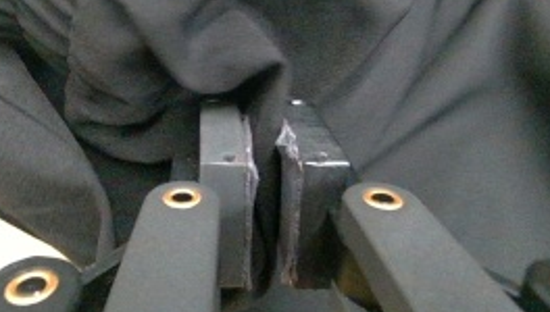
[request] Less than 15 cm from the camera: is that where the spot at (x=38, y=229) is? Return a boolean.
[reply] true
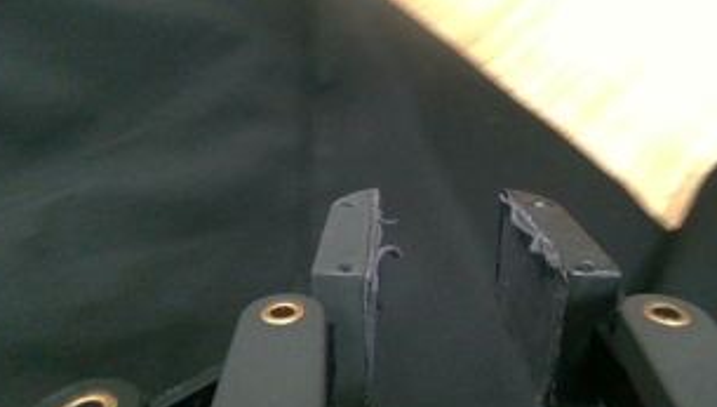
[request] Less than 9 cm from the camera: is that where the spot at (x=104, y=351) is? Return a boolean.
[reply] false
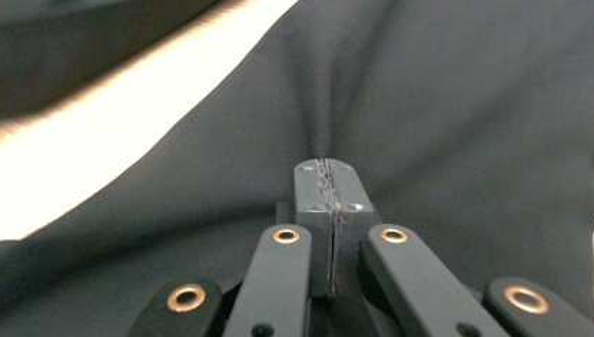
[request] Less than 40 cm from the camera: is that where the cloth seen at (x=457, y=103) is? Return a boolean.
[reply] true
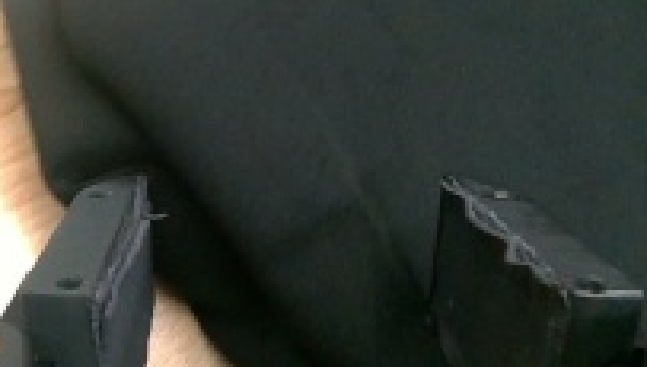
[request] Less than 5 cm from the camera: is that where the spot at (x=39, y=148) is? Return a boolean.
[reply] false
